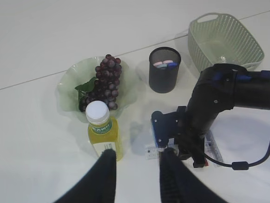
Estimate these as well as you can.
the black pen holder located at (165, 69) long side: 128 mm
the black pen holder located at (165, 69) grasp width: 75 mm
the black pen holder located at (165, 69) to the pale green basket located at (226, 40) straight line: 298 mm
